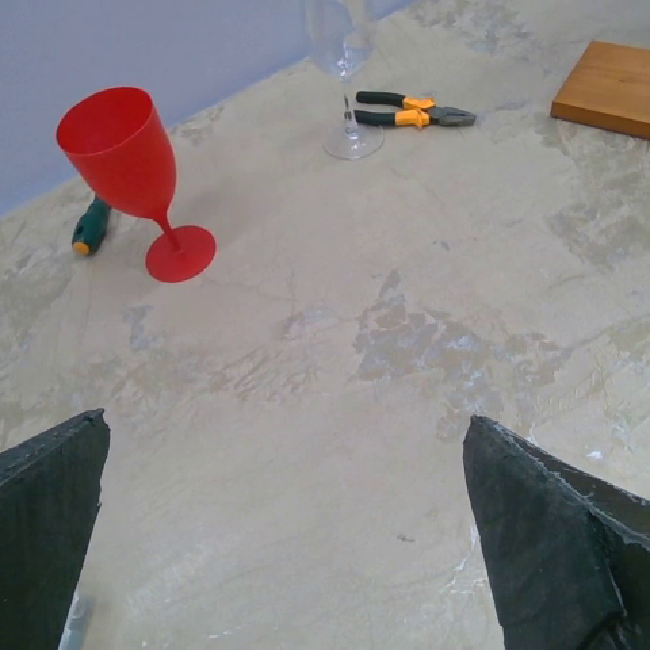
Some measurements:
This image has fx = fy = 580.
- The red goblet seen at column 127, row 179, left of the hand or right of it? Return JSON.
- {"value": "left"}
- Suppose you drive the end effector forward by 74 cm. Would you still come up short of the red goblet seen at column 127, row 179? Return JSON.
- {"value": false}
